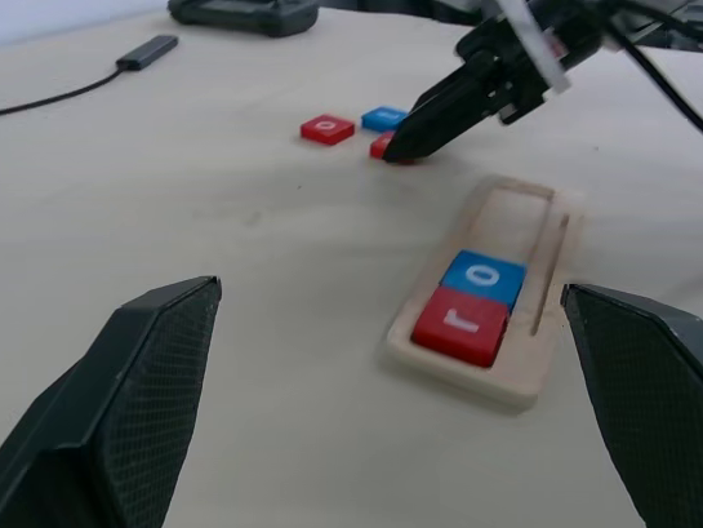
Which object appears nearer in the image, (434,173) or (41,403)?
(41,403)

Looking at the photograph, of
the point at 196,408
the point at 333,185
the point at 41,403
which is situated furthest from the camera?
the point at 333,185

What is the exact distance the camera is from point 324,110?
415 mm

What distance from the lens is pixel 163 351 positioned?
0.238 feet

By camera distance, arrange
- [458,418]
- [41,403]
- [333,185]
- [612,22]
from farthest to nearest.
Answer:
[333,185] > [612,22] > [458,418] > [41,403]

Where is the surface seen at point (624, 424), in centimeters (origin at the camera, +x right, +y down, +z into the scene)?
(4.3, 2.5, 7.9)

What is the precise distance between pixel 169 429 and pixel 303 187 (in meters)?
0.238

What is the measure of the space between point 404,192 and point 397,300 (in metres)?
0.096

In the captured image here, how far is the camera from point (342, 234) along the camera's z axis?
0.849ft

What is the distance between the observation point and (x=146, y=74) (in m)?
0.491

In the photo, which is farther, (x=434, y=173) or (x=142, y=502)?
(x=434, y=173)

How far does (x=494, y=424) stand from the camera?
16.7cm

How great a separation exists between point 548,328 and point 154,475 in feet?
0.532

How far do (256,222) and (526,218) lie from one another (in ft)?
0.466

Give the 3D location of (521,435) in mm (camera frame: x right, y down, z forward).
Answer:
(55, 56, 162)

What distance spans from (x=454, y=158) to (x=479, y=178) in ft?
0.102

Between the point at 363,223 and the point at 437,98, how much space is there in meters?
0.099

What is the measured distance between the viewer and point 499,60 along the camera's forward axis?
280 mm

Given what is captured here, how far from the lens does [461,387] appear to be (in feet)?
0.587

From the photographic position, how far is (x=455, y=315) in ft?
0.633

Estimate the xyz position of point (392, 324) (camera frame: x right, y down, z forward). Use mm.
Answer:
(17, 25, 206)

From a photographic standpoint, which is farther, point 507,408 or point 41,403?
point 507,408

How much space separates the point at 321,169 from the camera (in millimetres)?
322
